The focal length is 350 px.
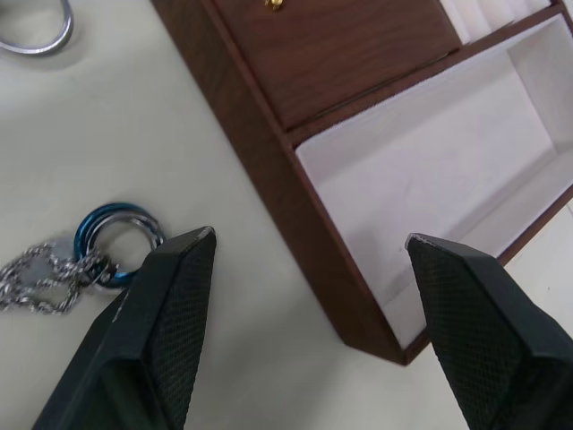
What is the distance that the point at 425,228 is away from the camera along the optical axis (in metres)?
0.134

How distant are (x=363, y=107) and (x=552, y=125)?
0.141m

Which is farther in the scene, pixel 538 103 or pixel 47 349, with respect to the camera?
pixel 538 103

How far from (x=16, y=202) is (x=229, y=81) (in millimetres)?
61

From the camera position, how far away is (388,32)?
10.6 cm

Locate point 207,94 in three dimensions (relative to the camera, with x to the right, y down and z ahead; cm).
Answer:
(-2.4, -3.6, 10.6)

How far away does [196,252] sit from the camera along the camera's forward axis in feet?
0.287

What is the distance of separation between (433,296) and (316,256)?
1.32 inches

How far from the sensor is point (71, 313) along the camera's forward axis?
0.275 feet

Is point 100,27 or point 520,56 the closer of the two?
point 100,27

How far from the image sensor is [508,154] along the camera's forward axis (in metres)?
0.163

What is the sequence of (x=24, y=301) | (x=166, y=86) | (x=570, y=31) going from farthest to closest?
(x=570, y=31)
(x=166, y=86)
(x=24, y=301)

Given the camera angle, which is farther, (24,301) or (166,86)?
(166,86)

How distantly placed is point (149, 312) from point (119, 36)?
0.083 meters

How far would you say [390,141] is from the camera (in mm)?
134

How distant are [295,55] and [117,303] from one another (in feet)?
0.234

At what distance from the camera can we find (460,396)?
0.079 m

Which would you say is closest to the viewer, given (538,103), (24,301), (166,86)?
(24,301)

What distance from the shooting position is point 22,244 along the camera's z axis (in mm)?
84

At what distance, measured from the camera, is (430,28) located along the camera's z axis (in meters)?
0.115

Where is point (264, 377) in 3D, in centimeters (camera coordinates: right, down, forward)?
(-0.6, 4.7, 10.1)

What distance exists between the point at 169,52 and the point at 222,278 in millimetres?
71

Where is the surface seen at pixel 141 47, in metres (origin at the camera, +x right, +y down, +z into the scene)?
(-0.043, -0.050, 0.103)
